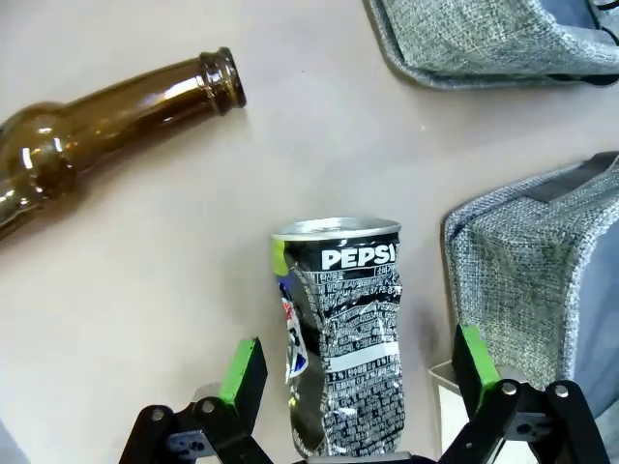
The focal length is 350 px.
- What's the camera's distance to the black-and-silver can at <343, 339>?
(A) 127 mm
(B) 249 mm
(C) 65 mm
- A
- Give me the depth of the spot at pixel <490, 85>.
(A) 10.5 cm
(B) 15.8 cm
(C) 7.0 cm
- B
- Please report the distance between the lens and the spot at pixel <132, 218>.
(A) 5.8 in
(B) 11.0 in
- A
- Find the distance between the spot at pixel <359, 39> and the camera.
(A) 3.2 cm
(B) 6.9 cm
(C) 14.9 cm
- C
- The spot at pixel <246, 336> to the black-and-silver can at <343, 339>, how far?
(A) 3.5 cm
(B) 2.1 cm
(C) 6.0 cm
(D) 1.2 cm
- C
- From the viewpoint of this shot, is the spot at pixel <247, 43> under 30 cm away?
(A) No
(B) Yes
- B
